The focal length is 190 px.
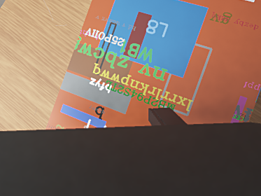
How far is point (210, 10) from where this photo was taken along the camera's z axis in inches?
6.41

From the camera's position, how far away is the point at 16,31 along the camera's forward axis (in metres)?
0.182

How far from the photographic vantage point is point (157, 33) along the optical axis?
0.163 meters

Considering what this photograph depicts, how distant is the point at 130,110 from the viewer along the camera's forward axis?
0.167 m

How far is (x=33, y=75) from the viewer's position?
0.609 feet

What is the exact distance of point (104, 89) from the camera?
166 mm

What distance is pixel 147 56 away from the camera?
0.165m
